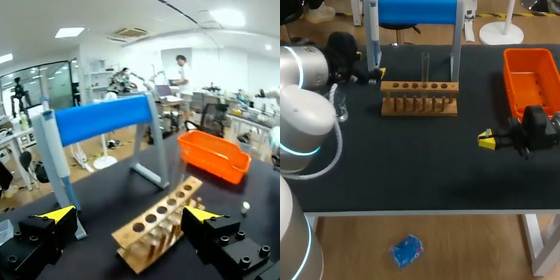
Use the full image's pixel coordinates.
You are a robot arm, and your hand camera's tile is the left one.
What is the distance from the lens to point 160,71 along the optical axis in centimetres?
328.9

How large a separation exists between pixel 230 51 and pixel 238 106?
307.1cm

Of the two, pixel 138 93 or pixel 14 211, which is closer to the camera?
pixel 14 211

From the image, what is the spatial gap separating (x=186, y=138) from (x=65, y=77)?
19.021ft

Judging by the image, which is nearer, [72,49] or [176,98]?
[176,98]

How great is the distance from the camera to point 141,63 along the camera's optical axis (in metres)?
5.34

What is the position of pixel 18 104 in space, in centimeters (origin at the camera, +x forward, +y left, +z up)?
(202.7, 229.9, 77.4)

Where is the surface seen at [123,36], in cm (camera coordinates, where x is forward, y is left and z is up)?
(360.6, 41.8, 318.6)

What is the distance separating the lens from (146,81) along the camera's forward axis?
276.6 cm

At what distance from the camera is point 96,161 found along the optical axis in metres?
1.97

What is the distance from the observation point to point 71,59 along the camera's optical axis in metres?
4.37

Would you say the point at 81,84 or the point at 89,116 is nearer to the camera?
the point at 89,116

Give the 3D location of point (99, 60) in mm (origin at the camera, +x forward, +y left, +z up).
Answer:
(4176, 1264, 2670)

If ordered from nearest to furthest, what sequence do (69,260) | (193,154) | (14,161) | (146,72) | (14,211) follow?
(69,260), (14,211), (193,154), (14,161), (146,72)

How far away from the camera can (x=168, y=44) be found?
432.5 cm

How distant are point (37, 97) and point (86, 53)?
94.64 inches

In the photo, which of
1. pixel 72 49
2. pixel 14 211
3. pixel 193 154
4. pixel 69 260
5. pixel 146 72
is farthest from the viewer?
pixel 146 72

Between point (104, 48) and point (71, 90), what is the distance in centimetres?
216.3

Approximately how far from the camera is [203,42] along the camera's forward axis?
3640mm

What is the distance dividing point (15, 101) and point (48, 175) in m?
2.95

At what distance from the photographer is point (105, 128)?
30.5 centimetres

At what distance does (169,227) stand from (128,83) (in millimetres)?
3083

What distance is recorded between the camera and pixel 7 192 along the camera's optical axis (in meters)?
1.04
